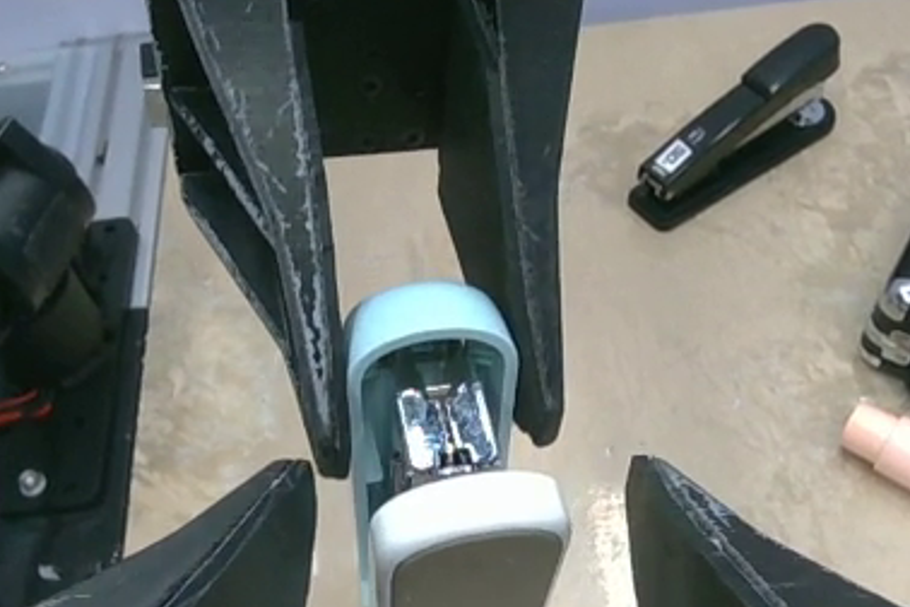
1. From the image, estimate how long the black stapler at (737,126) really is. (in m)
0.15 m.
